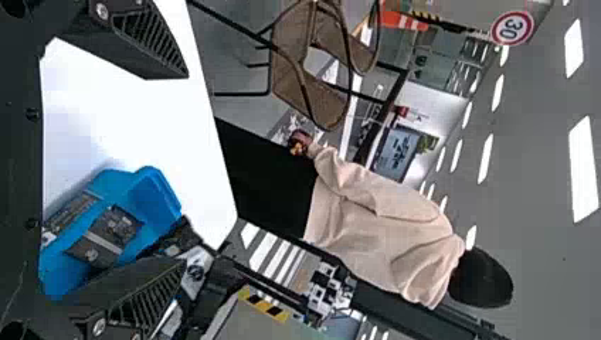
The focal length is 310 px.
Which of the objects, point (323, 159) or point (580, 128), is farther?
point (580, 128)

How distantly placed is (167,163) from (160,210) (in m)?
0.09

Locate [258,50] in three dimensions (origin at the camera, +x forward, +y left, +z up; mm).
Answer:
(2073, 286, 805)

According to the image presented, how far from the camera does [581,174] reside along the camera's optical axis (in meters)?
2.81

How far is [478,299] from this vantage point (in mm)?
1071

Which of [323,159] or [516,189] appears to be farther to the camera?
[516,189]

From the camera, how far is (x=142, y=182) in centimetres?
41.9

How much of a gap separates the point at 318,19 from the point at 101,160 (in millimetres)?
1609

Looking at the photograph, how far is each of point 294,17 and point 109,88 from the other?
1.22 metres

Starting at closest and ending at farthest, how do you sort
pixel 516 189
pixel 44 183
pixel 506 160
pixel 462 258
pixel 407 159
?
pixel 44 183 < pixel 462 258 < pixel 407 159 < pixel 516 189 < pixel 506 160

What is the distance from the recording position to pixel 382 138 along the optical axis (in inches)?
68.87

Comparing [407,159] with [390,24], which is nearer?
[407,159]

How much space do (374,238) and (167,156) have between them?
0.81 m

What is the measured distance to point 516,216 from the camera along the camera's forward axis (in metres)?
3.77

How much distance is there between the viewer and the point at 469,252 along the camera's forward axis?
1120mm

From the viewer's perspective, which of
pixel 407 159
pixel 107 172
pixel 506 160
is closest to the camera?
pixel 107 172

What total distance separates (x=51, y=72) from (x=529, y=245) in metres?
4.08

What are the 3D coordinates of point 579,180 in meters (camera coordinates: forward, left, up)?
(2.824, -2.585, -0.109)

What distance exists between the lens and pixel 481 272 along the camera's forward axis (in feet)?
3.52

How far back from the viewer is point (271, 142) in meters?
1.32

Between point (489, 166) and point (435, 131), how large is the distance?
3957 millimetres

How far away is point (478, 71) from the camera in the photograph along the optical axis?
8.52 meters

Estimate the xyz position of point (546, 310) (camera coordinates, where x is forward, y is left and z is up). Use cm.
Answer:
(259.5, -209.6, -121.6)
